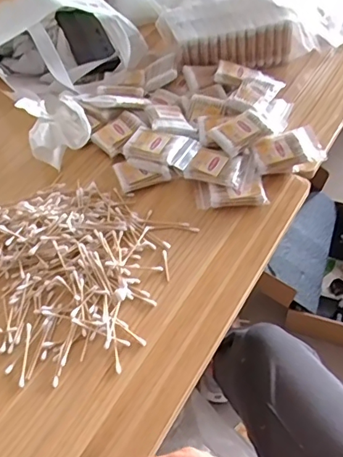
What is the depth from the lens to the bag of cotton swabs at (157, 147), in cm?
68.8
